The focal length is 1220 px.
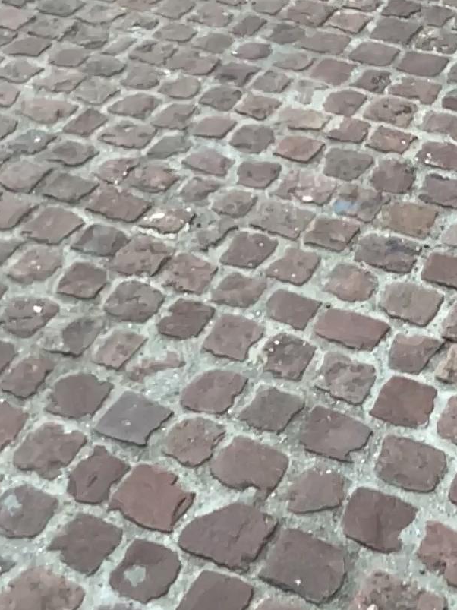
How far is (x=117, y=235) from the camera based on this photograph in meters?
2.20

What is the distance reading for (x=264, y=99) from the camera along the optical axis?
256 centimetres

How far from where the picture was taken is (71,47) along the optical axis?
8.99ft

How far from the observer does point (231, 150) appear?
241 cm

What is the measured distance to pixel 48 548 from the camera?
1680 millimetres

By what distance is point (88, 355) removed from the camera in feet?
6.46

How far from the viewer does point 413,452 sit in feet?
5.95

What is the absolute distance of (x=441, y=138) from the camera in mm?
2438

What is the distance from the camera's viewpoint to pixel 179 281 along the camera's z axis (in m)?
2.10
